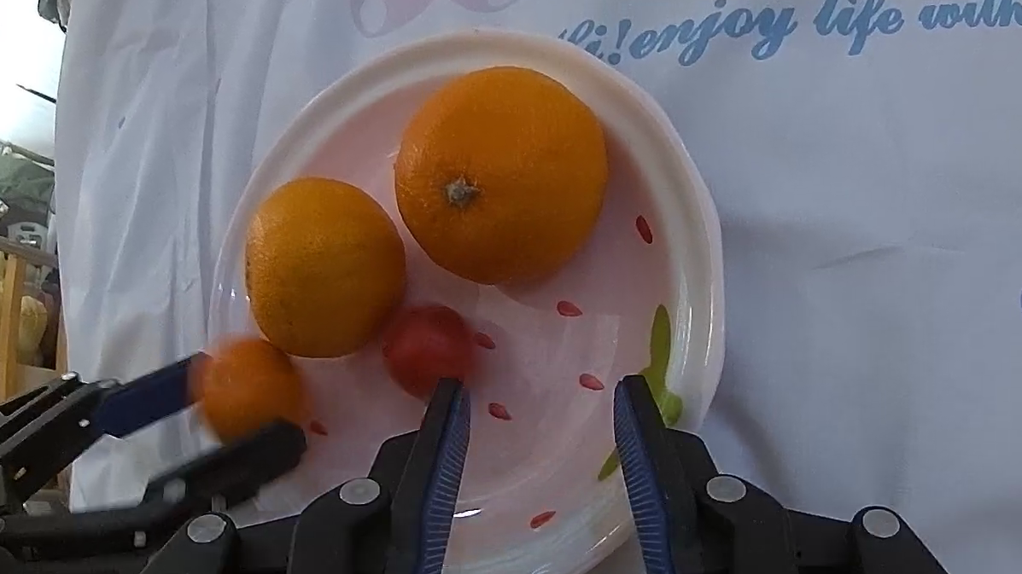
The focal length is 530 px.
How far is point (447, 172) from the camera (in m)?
0.13
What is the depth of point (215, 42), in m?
0.26
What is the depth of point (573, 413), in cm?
15.5
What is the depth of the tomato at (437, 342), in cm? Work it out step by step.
Physical span ~ 3.0 cm
Endpoints: (386, 369), (470, 326)
Span in the image = sqrt((470 - 386)**2 + (369 - 326)**2) = 94 px
Depth = focal length * physical span / span in the image = 530 * 3.0 / 94 = 16.9 cm
